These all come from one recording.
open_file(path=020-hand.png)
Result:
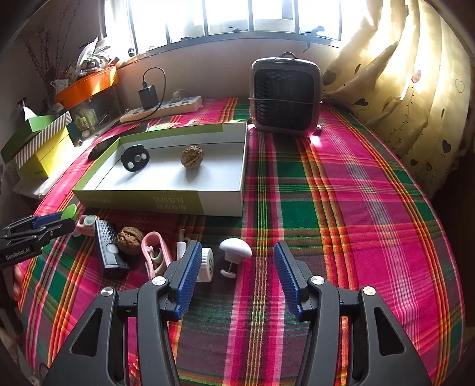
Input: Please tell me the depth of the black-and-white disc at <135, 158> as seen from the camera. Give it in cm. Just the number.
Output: 24.1
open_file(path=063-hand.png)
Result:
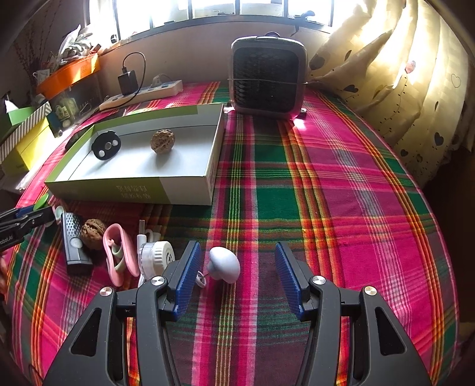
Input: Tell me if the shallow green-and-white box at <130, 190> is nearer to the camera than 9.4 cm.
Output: no
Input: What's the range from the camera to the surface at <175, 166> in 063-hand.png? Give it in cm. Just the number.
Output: 19.3
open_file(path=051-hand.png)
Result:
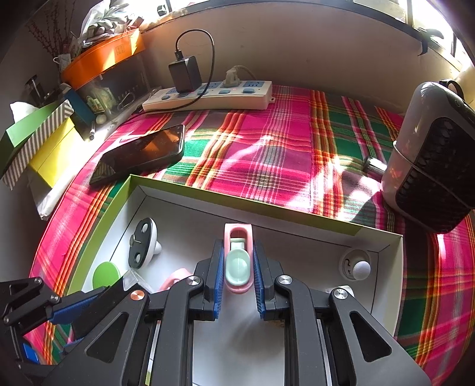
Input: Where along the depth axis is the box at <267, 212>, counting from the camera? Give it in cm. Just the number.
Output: 12.5
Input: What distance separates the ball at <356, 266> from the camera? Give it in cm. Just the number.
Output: 9.1
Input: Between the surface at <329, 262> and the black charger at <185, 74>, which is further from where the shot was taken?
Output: black charger at <185, 74>
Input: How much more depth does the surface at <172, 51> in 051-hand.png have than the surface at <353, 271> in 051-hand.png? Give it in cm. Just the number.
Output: 25.6
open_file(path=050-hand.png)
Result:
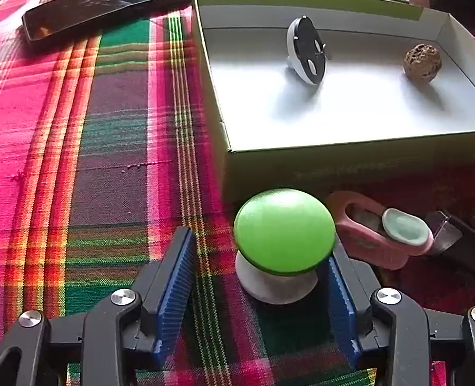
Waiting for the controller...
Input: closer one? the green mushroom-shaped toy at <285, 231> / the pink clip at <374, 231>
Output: green mushroom-shaped toy
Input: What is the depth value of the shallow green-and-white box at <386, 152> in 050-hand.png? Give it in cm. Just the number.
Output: 13.4
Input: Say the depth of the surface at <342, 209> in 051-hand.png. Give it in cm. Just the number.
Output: 14.7
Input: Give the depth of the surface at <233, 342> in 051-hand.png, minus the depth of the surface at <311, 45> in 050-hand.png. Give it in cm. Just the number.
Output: -8.0
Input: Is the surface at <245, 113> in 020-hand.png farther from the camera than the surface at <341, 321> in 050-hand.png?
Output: yes
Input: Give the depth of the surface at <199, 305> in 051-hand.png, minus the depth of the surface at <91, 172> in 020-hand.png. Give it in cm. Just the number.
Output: -15.2
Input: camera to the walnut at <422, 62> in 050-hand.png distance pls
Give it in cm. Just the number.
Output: 18.9
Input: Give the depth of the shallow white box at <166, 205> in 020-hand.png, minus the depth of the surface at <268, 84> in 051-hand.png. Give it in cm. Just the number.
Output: -8.7
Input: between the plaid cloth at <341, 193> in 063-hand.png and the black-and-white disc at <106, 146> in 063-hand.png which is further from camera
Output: black-and-white disc
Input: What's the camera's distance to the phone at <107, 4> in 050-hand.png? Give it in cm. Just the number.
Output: 21.3
